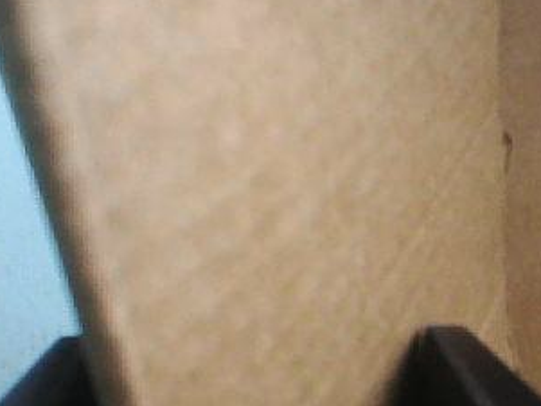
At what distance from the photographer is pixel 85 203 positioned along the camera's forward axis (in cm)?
6.7

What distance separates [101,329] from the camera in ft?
0.235

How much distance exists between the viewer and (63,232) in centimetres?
6.8

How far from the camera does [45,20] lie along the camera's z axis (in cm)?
6.1

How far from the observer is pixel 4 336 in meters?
0.356

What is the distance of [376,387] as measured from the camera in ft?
0.375

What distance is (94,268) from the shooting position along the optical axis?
2.72 inches
